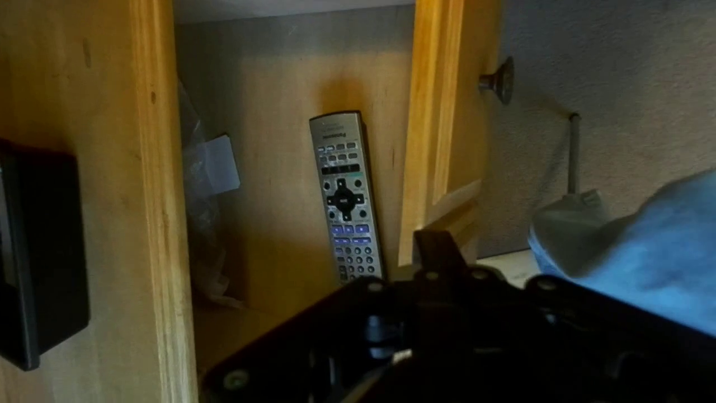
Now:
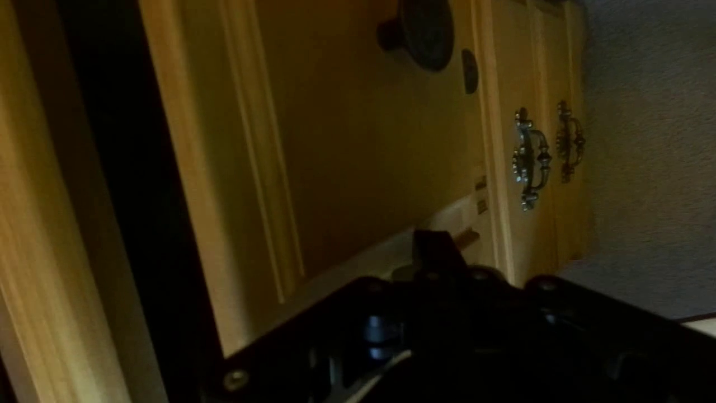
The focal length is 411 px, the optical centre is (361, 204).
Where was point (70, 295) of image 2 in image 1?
[171, 155]
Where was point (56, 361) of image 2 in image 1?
[158, 185]
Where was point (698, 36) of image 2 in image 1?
[523, 92]
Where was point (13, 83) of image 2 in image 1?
[167, 61]
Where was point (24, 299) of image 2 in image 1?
[149, 154]
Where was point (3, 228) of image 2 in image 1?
[149, 121]
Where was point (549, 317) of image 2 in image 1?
on the gripper
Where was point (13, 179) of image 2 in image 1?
[160, 100]
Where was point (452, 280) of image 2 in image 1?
on the gripper
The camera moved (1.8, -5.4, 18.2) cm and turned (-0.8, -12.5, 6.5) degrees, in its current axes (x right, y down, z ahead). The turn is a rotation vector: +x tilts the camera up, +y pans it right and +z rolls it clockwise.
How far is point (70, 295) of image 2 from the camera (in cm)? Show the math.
In image 1: (171, 155)
Lens distortion: small
Without the rotation = (171, 155) rotated by (0.8, 12.5, -6.5) degrees = (267, 168)
Disparity in x = 267 - 70 = 197 px
Pixels from centre = 267 - 361 = -94 px
Depth = (focal length * move right - pixels from centre * move ahead) / disparity = (411 * 1.8 - (-94) * 18.2) / 197 = (739.8 - (-1710.8)) / 197 = 2450.6 / 197 = 12.4 cm
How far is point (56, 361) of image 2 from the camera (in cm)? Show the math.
In image 1: (158, 185)
Lens distortion: small
Without the rotation = (158, 185) rotated by (0.8, 12.5, -6.5) degrees = (259, 197)
Disparity in x = 259 - 56 = 203 px
Pixels from centre = 259 - 361 = -102 px
Depth = (focal length * move right - pixels from centre * move ahead) / disparity = (411 * 1.8 - (-102) * 18.2) / 203 = (739.8 - (-1856.4)) / 203 = 2596.2 / 203 = 12.8 cm
